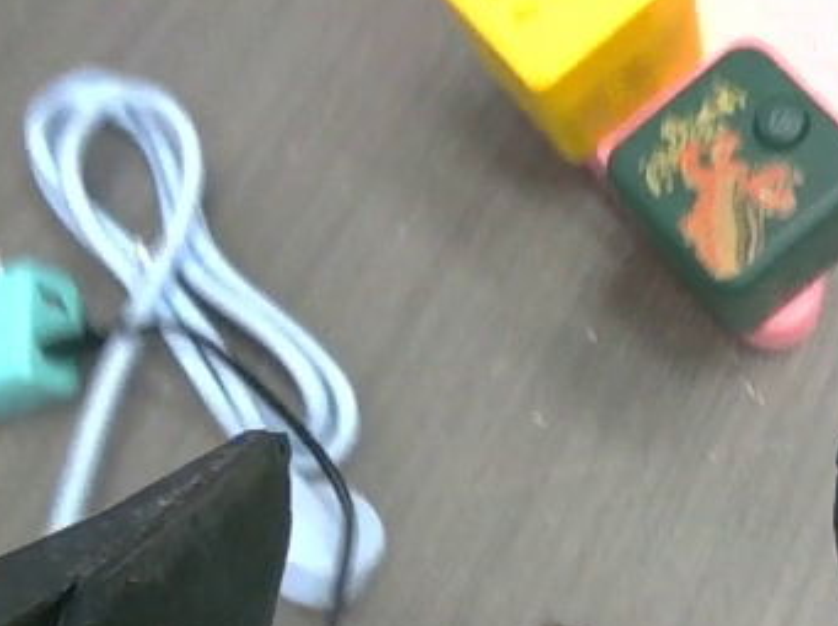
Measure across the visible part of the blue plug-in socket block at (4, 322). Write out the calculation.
Physical span ≈ 5.0 cm
Edges: (4, 266), (4, 418)
Span in pixels = 418 − 266 = 152 px
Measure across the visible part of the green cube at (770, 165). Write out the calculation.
Physical span ≈ 5.8 cm
Edges: (663, 257), (830, 115)
Span in pixels = √((830 − 663)² + (257 − 115)²) = 219 px
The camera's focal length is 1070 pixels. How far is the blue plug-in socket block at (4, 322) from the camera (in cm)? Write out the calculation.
Depth = focal length × physical span ÷ span in pixels = 1070 × 5.0 ÷ 152 = 35.2 cm
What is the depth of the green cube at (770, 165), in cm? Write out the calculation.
Depth = focal length × physical span ÷ span in pixels = 1070 × 5.8 ÷ 219 = 28.3 cm
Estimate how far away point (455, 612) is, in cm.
33.4
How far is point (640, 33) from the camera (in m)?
0.31
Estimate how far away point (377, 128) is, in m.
0.39
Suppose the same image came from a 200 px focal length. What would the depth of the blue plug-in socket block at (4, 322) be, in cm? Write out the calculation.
Depth = focal length × physical span ÷ span in pixels = 200 × 5.0 ÷ 152 = 6.6 cm
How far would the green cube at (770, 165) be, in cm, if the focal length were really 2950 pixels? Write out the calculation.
Depth = focal length × physical span ÷ span in pixels = 2950 × 5.8 ÷ 219 = 78.1 cm
